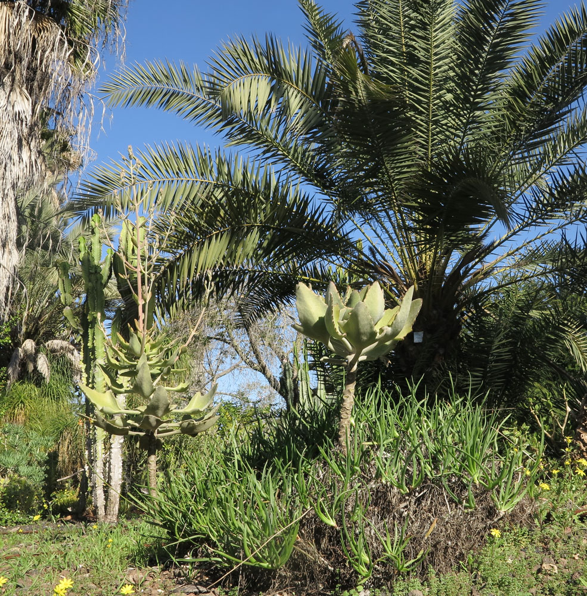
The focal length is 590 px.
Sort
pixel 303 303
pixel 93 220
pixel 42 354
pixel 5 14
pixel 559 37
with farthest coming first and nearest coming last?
pixel 42 354 → pixel 5 14 → pixel 93 220 → pixel 559 37 → pixel 303 303

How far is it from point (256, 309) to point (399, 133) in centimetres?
333

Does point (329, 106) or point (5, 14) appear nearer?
point (329, 106)

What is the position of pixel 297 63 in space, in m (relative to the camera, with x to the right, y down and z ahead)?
(0.04, -2.33, 5.82)

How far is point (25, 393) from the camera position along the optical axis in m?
11.2

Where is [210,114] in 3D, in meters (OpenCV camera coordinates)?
(-0.89, -1.96, 6.28)

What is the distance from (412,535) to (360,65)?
4.66m

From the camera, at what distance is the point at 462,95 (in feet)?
17.5

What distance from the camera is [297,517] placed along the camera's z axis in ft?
10.1

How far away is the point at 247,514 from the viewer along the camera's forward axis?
10.6ft

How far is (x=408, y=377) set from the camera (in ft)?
19.4

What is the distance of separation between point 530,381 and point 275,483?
3945mm

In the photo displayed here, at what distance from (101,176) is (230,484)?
3809 millimetres

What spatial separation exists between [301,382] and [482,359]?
1919 millimetres

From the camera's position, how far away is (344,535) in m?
3.21

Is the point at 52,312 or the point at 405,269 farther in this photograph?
the point at 52,312

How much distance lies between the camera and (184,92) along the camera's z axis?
6254mm

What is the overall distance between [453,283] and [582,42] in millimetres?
2448

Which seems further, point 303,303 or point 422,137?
point 422,137

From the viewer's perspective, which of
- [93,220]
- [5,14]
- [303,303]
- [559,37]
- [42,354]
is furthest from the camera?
[42,354]

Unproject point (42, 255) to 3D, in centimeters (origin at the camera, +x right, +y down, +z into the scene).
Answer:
(-557, -93, 1302)

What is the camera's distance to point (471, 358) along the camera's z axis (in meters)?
6.21

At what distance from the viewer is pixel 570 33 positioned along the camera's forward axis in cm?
527
